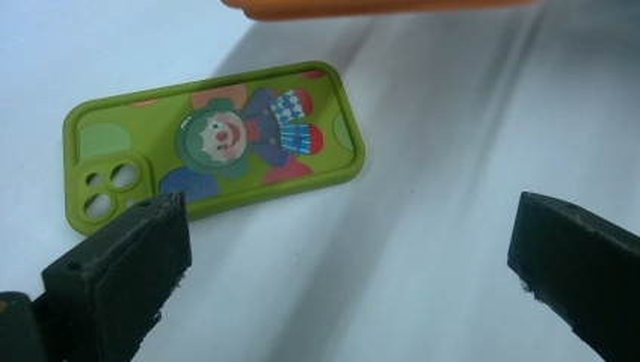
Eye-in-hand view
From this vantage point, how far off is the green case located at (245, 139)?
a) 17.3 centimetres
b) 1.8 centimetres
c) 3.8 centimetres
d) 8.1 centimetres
a)
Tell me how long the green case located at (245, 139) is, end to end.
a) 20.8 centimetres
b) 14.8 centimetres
b)
